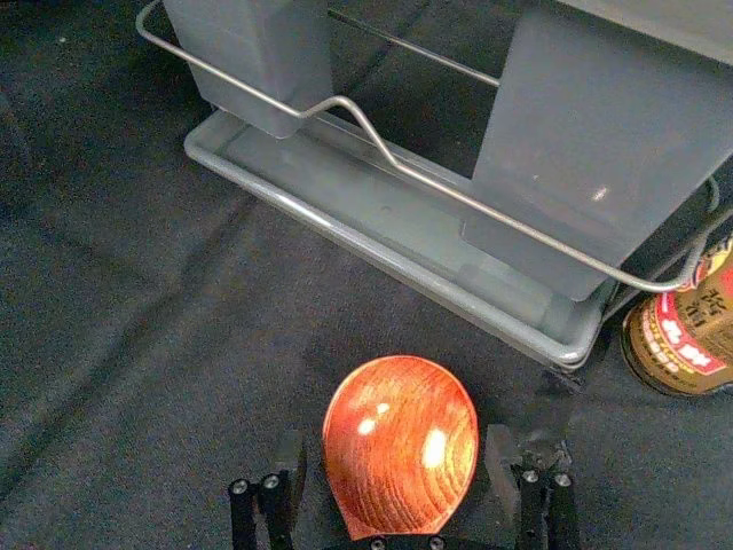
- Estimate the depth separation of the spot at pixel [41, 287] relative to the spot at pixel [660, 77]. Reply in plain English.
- It's 5.1 inches farther away.
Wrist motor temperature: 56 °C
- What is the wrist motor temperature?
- The wrist motor temperature is 56 °C.
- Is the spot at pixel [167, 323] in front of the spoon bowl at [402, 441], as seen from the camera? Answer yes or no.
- No
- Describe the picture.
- A gripper with a rounded wooden piece between its fingers is near a grey plastic rack with a wire rail, with a labelled jar to the right, all on a dark cloth.
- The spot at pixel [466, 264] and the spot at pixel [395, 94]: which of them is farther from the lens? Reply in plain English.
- The spot at pixel [395, 94] is the more distant one.
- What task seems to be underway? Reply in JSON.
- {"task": "moving a wooden spoon-like utensil near a grey rack"}
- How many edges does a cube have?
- Twelve edges
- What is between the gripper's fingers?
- A shiny reddish-brown wooden piece shaped like the bowl of a spoon is between the fingers.
